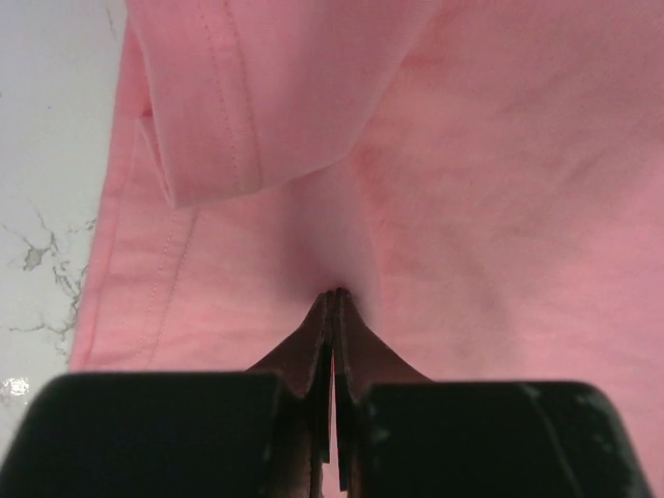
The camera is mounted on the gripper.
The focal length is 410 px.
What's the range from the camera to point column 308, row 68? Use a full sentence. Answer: The distance between the lens and point column 308, row 68 is 11.0 centimeters.
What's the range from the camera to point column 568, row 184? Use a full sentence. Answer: The distance between the lens and point column 568, row 184 is 13.9 centimeters.
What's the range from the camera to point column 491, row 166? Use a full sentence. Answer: The distance between the lens and point column 491, row 166 is 13.3 centimeters.
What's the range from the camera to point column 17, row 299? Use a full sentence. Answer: The distance between the lens and point column 17, row 299 is 14.6 centimeters.
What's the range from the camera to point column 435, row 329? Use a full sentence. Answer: The distance between the lens and point column 435, row 329 is 16.9 centimeters.
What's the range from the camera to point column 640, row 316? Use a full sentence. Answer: The distance between the lens and point column 640, row 316 is 17.5 centimeters.
